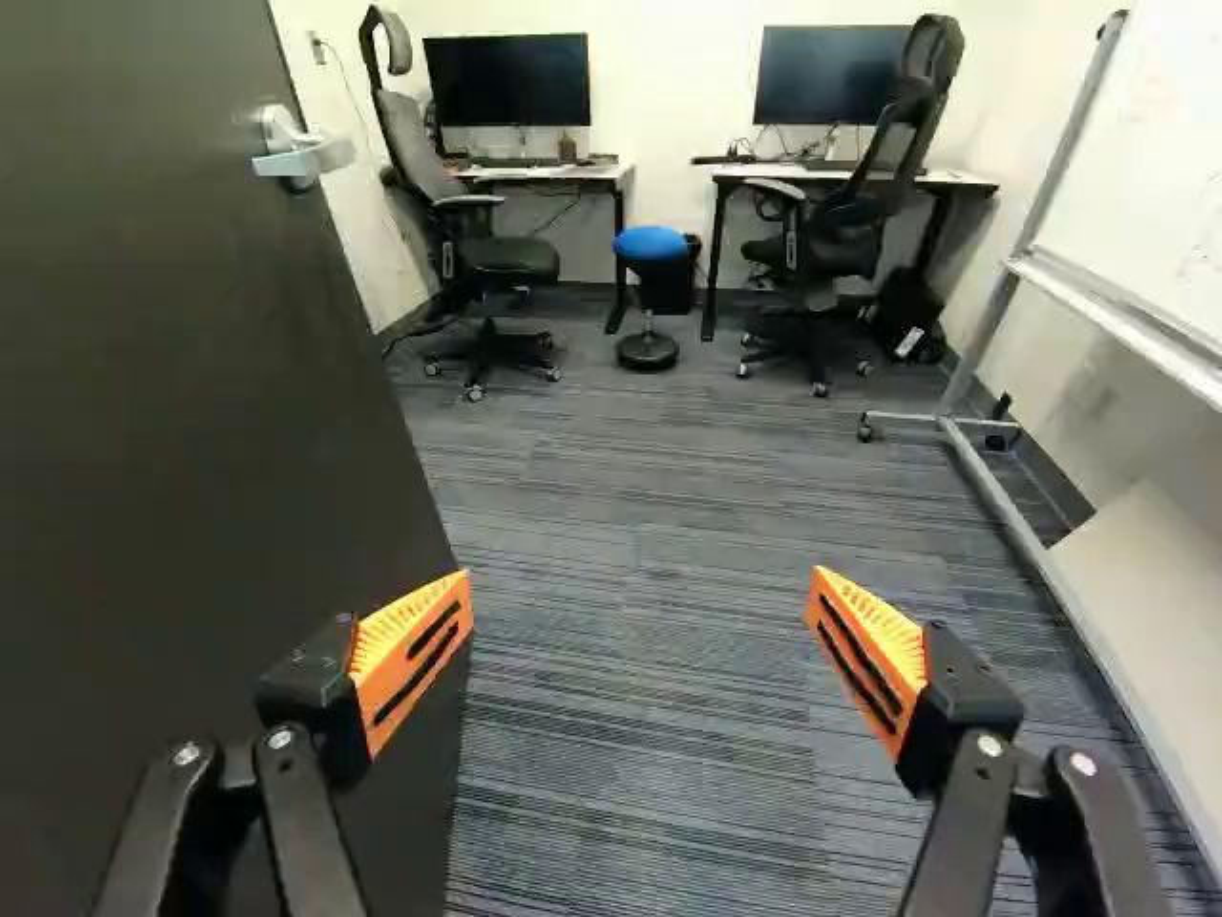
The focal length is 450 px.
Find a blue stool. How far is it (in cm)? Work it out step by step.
Location: (650, 243)
Edge pixels: (652, 226), (652, 369)
Apparent size = 369 − 226 = 143 px
Real size ≈ 59.7 cm
Depth = focal length × real size ÷ apparent size = 450 × 59.7 ÷ 143 = 187.9 cm
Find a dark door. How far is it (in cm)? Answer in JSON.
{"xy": [170, 459], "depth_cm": 35.1}
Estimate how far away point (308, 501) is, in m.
0.52
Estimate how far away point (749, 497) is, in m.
1.50
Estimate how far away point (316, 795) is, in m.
0.09
